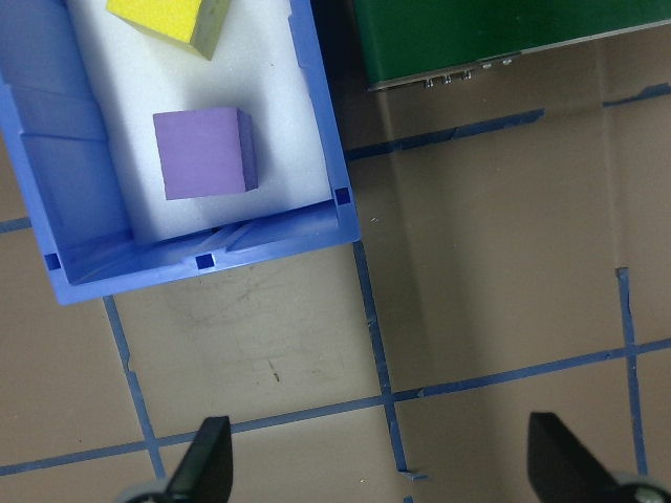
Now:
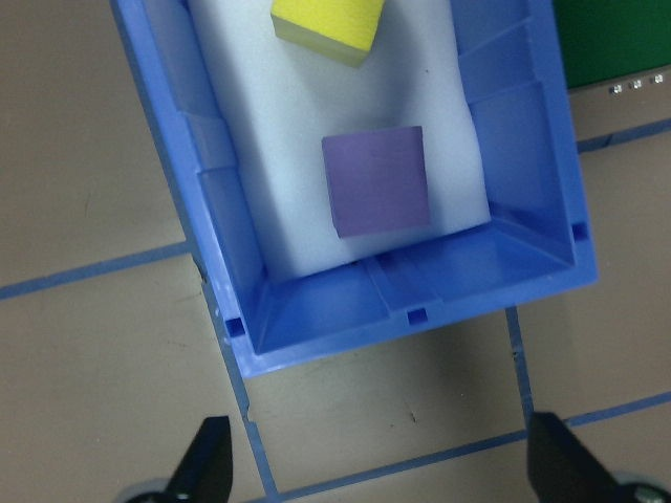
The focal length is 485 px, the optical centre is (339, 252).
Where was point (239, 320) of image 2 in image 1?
[55, 255]
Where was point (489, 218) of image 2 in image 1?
[330, 196]
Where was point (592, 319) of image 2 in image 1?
[440, 295]
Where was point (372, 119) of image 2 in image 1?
[223, 105]
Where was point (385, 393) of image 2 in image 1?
[251, 353]
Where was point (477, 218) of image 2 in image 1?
[319, 195]
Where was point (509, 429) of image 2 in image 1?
[365, 393]
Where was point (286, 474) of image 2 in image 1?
[163, 421]
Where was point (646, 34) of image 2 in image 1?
[444, 35]
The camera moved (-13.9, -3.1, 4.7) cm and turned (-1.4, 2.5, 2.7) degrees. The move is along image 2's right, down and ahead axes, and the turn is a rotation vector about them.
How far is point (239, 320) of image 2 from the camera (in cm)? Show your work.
Match in image 1: (55, 255)
Lens distortion: small
Corrected for the turn = (55, 255) rotated by (1.4, -2.5, -2.7) degrees = (26, 257)
Shift in x = 26 - 239 = -213 px
Pixels from centre = 26 - 339 = -313 px
Depth = (focal length * move right - pixels from centre * move ahead) / shift = (485 * (-13.9) - (-313) * 4.7) / (-213) = (-6741.5 - (-1471.1)) / (-213) = -5270.4 / (-213) = 24.7 cm
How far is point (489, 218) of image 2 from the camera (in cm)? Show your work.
Match in image 1: (330, 196)
Lens distortion: small
Corrected for the turn = (330, 196) rotated by (1.4, -2.5, -2.7) degrees = (306, 185)
Shift in x = 306 - 489 = -183 px
Pixels from centre = 306 - 339 = -33 px
Depth = (focal length * move right - pixels from centre * move ahead) / shift = (485 * (-13.9) - (-33) * 4.7) / (-183) = (-6741.5 - (-155.1)) / (-183) = -6586.4 / (-183) = 36.0 cm
